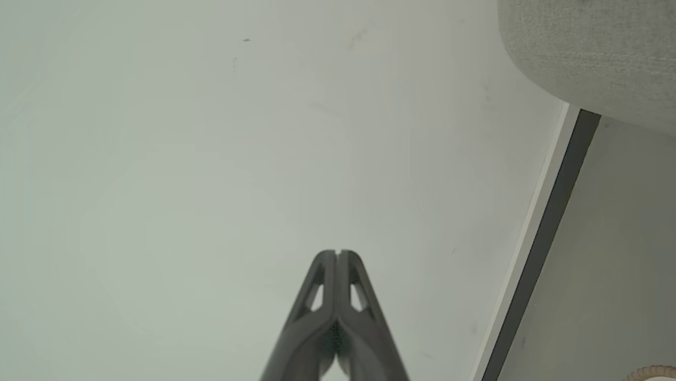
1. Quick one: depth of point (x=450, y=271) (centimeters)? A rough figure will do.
73 cm
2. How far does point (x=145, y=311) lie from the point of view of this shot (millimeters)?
726 mm
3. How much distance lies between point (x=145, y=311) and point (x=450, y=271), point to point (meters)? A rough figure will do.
0.61 m
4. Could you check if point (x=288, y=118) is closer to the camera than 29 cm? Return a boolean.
false
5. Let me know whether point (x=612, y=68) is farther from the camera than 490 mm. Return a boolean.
false
